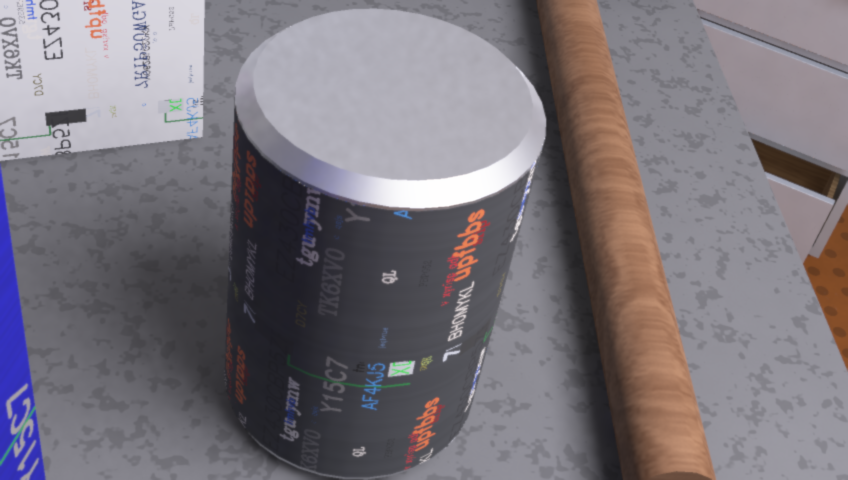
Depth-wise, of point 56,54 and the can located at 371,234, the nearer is the can located at 371,234.
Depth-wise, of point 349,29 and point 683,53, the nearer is point 349,29.
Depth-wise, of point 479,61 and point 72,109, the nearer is point 479,61.
